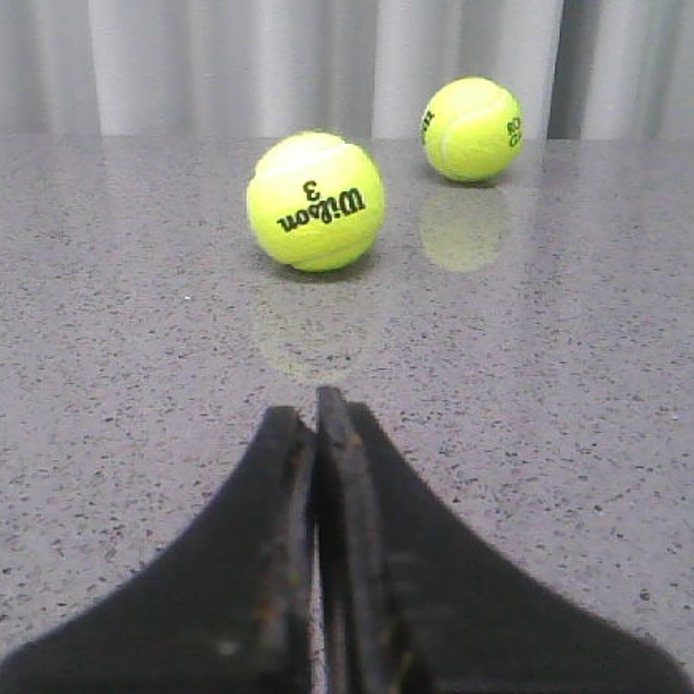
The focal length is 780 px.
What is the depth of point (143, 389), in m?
0.282
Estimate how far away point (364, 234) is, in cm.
36.0
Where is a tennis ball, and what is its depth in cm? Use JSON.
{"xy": [316, 192], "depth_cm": 34.5}
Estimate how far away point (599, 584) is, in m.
0.201
